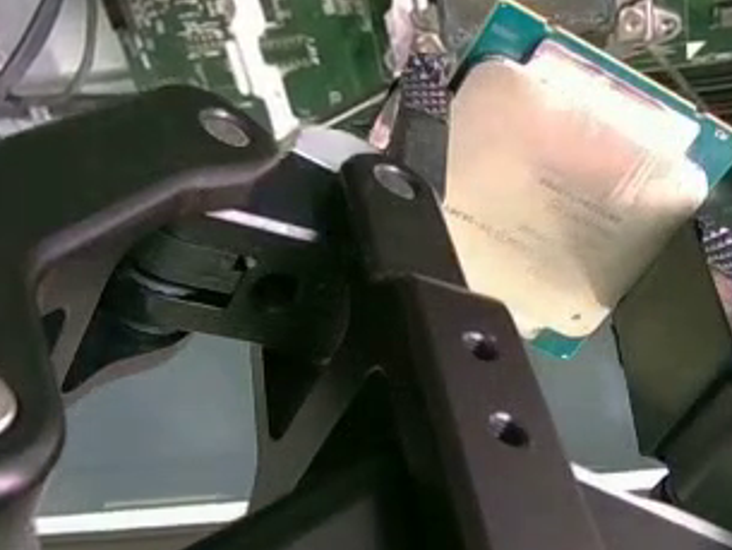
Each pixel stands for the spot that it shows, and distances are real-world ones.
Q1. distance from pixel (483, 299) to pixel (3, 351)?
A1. 4.3 cm

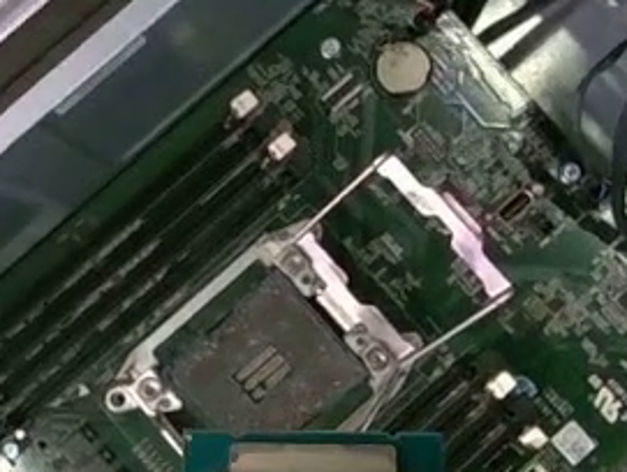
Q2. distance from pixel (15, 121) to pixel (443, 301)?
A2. 19.5 cm

